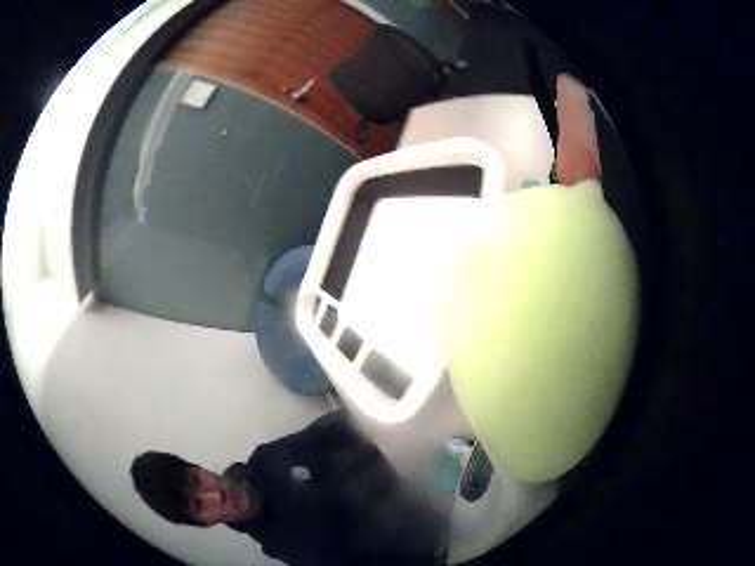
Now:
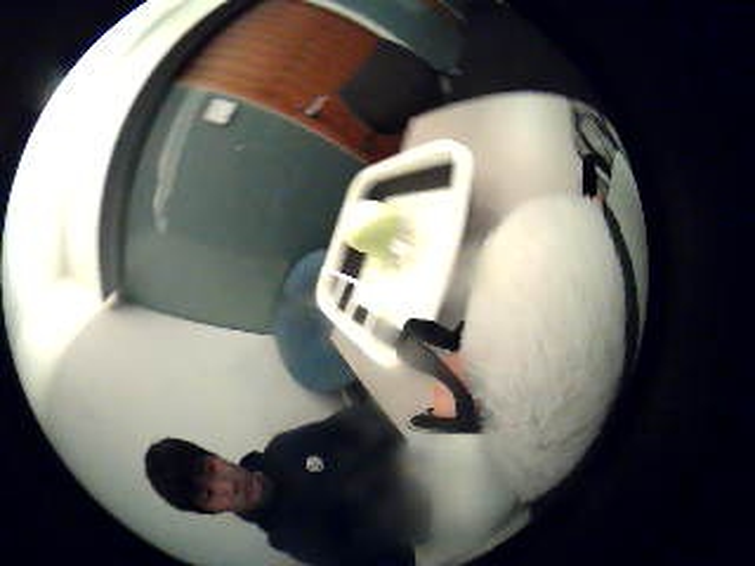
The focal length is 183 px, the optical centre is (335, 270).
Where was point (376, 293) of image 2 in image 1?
[363, 315]
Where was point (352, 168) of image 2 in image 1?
[340, 160]
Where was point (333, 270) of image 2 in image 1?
[315, 285]
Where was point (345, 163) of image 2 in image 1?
[332, 152]
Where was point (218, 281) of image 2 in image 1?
[196, 278]
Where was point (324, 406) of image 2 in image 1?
[309, 408]
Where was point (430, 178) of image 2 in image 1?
[437, 183]
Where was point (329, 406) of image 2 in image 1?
[314, 408]
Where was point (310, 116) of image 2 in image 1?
[296, 101]
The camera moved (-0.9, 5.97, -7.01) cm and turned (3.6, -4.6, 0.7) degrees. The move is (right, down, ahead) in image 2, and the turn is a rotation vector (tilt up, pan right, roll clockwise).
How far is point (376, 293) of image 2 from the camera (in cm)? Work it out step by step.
In image 1: (363, 315)
Lens distortion: small
With the camera's turn undone = (363, 315) rotated by (-3.6, 4.6, -0.7) degrees = (380, 328)
Parallax in y = 328 - 293 = 35 px
Pixels from centre = 328 - 270 = 58 px
Depth = (focal length * move down - pixels from centre * move ahead) / parallax = (183 * 5.97 - 58 * (-7.01)) / 35 = (1092.51 - (-406.58)) / 35 = 1499.09 / 35 = 42.8 cm
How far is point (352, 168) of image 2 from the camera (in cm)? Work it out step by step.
In image 1: (340, 160)
Lens distortion: too large to triangulate
Depth: about 134.2 cm
